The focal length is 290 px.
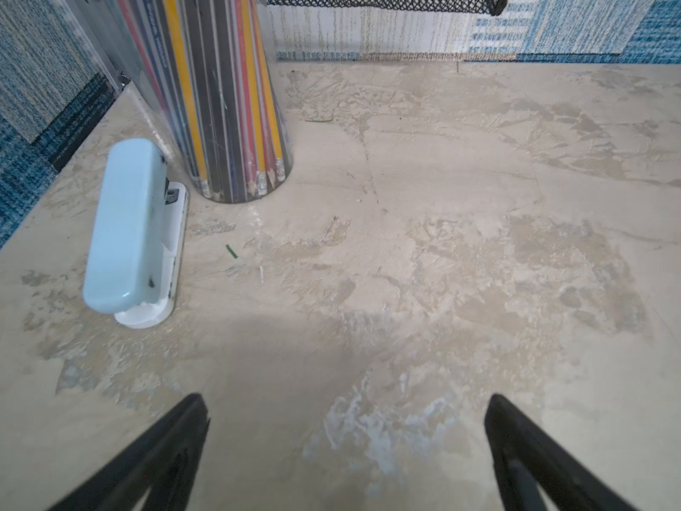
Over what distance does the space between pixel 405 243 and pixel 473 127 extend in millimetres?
151

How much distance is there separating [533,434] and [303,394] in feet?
0.359

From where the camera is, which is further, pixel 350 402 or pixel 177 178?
pixel 177 178

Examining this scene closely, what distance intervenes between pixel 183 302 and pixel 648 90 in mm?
487

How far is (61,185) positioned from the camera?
0.811 feet

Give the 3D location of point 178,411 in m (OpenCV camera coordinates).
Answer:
(-0.047, 0.042, 0.086)

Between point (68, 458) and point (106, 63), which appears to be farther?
point (106, 63)

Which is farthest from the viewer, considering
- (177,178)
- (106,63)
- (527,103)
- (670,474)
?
(106,63)

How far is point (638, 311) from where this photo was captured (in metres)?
0.173

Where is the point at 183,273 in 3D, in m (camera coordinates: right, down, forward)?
(-0.104, 0.011, 0.195)

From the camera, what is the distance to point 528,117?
0.276 metres

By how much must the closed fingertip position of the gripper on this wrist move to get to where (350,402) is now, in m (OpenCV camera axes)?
(0.002, 0.024, 0.056)

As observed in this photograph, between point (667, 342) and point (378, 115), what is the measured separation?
264 millimetres

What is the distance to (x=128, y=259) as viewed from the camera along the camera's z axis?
15.7 centimetres

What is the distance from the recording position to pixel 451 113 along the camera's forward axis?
0.283 m

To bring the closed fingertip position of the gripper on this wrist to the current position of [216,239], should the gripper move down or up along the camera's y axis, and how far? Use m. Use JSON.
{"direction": "up", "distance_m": 0.059}

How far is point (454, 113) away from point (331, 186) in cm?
15.6

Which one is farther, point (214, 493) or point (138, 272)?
point (138, 272)

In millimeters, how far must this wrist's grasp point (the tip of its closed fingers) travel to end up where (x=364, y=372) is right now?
65

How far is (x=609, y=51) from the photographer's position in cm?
35.2

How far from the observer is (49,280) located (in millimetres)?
195

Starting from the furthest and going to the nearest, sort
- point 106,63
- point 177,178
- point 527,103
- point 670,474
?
point 106,63 > point 527,103 > point 177,178 > point 670,474

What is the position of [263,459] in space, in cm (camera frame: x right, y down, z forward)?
(-3.7, 9.1, 14.0)

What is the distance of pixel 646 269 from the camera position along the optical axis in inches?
7.36

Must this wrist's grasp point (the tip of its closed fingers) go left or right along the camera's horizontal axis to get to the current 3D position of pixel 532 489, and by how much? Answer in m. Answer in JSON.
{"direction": "right", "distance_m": 0.051}

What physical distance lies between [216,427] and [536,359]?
175 millimetres

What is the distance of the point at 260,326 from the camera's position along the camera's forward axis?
0.175 meters
